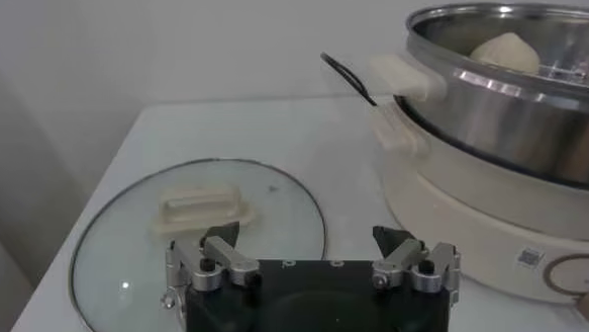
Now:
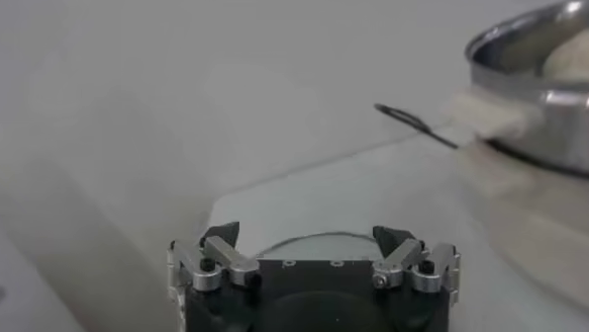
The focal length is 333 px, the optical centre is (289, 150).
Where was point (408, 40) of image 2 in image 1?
[369, 0]
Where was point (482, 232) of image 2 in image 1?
[379, 188]
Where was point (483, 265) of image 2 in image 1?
[370, 213]
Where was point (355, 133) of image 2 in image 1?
[297, 78]
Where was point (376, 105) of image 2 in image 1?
[324, 57]
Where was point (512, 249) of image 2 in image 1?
[396, 203]
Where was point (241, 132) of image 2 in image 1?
[185, 46]
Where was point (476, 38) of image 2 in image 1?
[421, 11]
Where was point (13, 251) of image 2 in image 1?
out of view
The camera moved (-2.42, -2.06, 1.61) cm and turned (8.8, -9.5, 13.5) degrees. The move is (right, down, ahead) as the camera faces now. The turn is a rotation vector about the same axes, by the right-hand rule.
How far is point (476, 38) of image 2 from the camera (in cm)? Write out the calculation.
Match in image 1: (421, 11)
Lens distortion: small
Without the rotation = (421, 11) rotated by (-8.8, 9.5, -13.5) degrees = (447, 27)
Parallax in x = 447 - 476 = -29 px
Pixels from centre = 447 - 289 = 158 px
Depth = (focal length * move right - pixels from centre * move ahead) / parallax = (333 * (-2.42) - 158 * 1.61) / (-29) = (-805.86 - 254.38) / (-29) = -1060.24 / (-29) = 36.6 cm
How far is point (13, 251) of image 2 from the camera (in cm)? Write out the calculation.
Match in image 1: out of view, so can't triangulate
Depth by eye ≈ 53.1 cm
